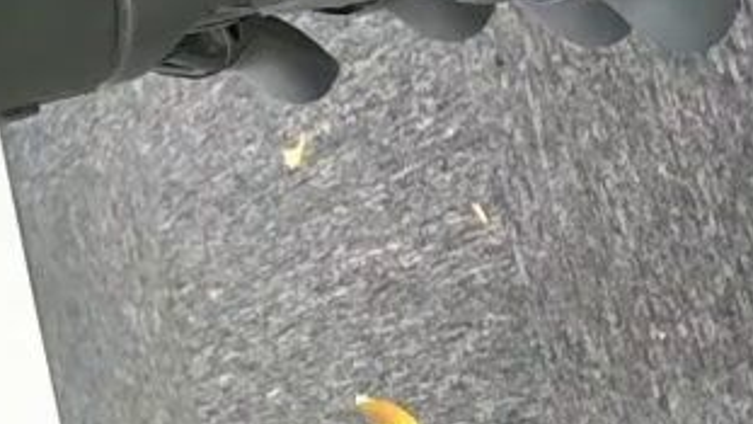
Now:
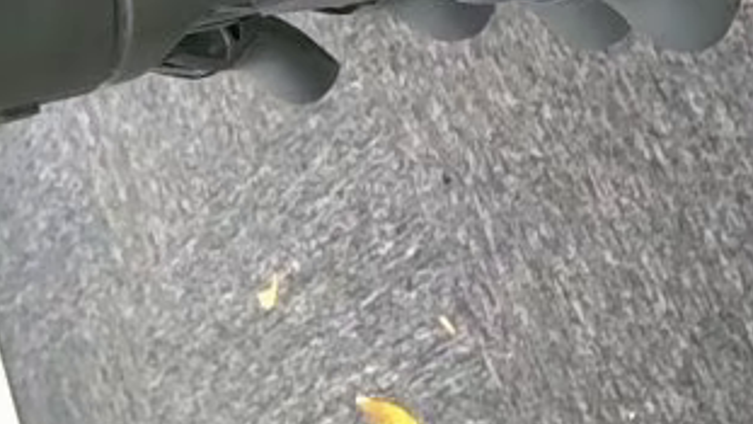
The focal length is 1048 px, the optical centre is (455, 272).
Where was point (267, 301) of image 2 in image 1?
[291, 163]
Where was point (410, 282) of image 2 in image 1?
[446, 163]
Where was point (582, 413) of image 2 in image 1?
[610, 325]
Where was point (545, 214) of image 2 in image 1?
[601, 114]
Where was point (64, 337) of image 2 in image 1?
[75, 166]
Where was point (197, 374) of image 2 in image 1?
[211, 224]
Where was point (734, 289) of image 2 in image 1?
out of view
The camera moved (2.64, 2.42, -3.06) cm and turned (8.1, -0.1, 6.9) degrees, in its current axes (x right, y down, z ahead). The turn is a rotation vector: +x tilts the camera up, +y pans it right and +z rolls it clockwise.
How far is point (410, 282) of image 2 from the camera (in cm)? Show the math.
In image 1: (446, 163)
Lens distortion: small
Corrected for the turn = (446, 163) rotated by (-8.1, 0.1, -6.9) degrees = (444, 313)
Disparity in x = 444 − 410 = 34 px
Pixels from centre = 444 − 455 = -11 px
Depth = (focal length × move right − pixels from centre × move ahead) / disparity = (1048 × 2.64 − (-11) × (-3.06)) / 34 = (2766.72 − 33.66) / 34 = 2733.06 / 34 = 80.4 cm
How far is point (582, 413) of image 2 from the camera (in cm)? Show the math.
In image 1: (610, 325)
Lens distortion: small
Corrected for the turn = (610, 325) rotated by (-8.1, 0.1, -6.9) degrees = (629, 456)
Disparity in x = 629 − 582 = 47 px
Pixels from centre = 629 − 455 = 174 px
Depth = (focal length × move right − pixels from centre × move ahead) / disparity = (1048 × 2.64 − 174 × (-3.06)) / 47 = (2766.72 − (-532.44)) / 47 = 3299.16 / 47 = 70.2 cm
